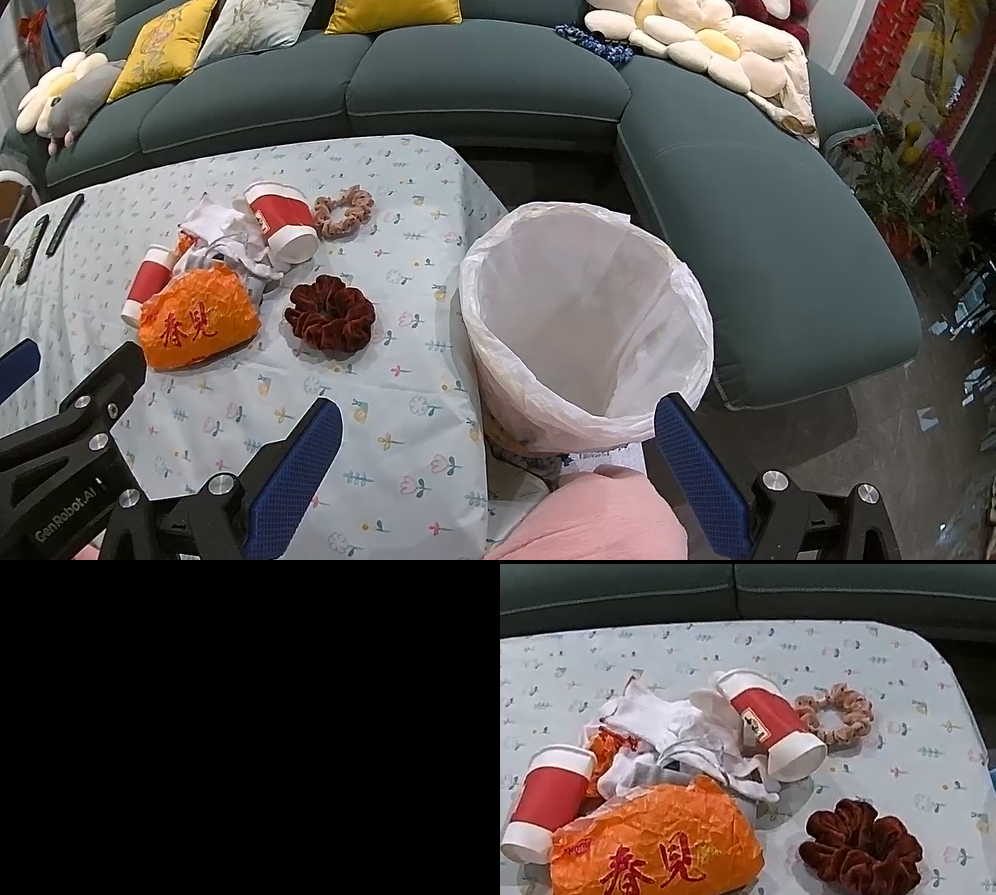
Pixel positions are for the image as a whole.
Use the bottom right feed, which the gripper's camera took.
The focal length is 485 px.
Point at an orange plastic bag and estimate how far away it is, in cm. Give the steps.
Position in the image: (658, 856)
Opposite edges: (551, 893), (746, 820)
Apparent size = √((746 - 551)² + (893 - 820)²) = 208 px
Physical size ≈ 14.2 cm
Distance = focal length × physical size / apparent size = 485 × 14.2 / 208 = 33.1 cm
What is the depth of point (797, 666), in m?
0.492
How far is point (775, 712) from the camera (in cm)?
36.3
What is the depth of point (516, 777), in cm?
41.8
